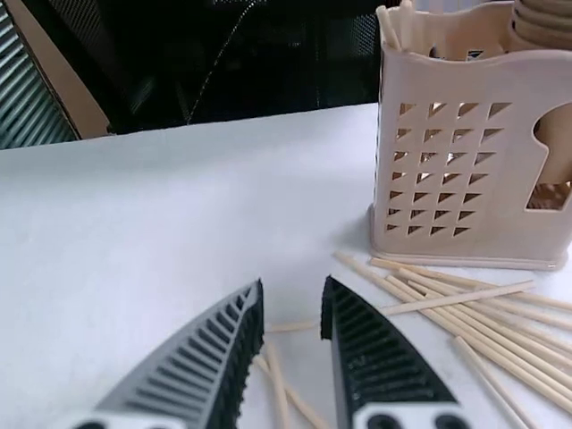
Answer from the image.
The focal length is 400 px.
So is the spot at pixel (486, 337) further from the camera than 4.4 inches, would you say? yes
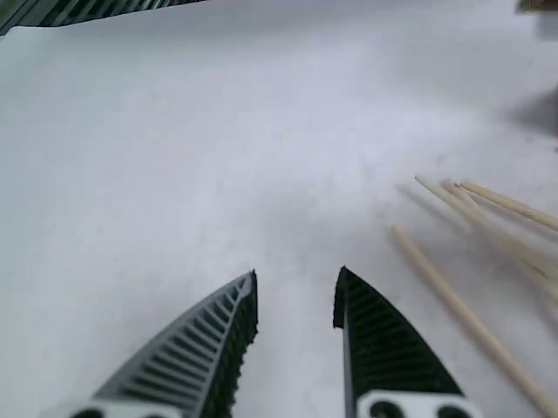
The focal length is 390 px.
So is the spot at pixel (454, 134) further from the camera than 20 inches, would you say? no
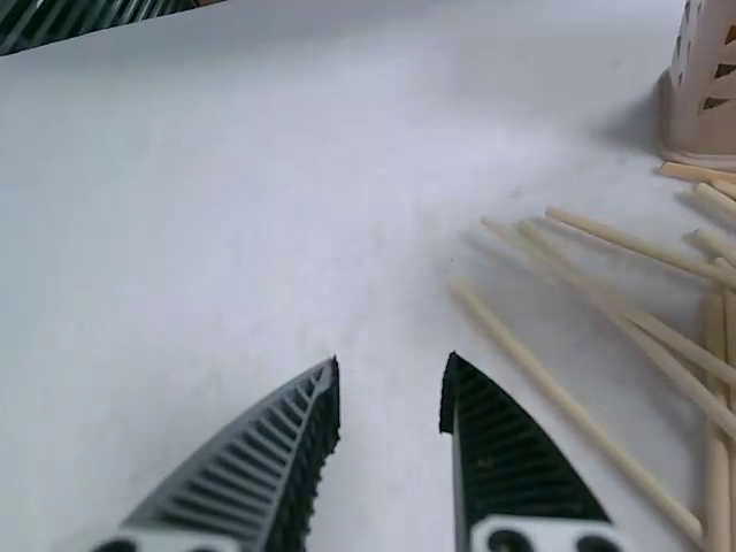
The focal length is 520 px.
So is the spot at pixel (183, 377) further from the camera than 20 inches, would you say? no
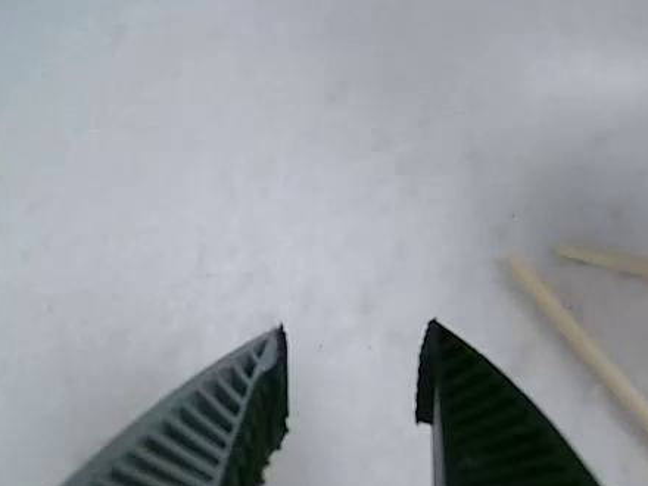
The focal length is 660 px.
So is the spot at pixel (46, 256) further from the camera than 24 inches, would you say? no
